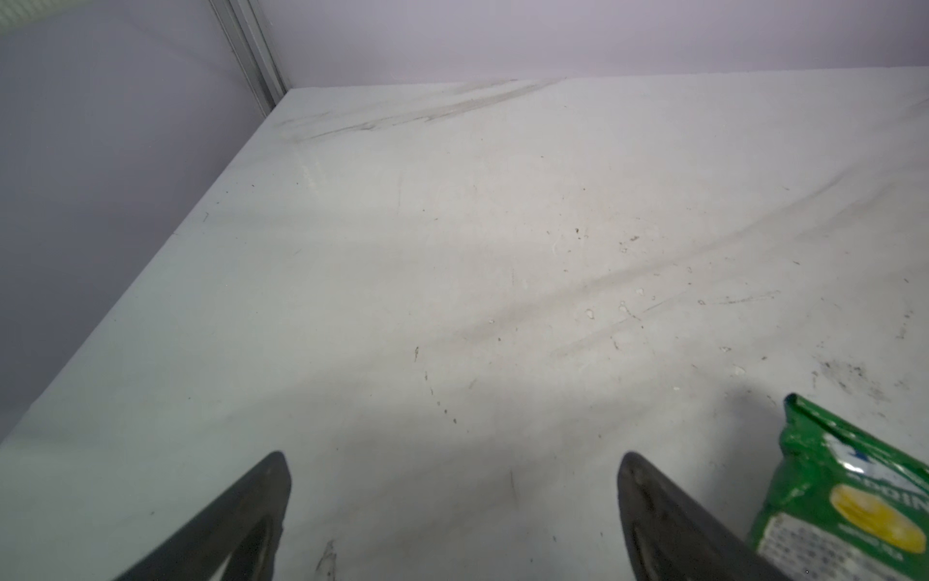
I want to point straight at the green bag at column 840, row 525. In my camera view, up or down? down
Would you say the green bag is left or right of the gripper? right
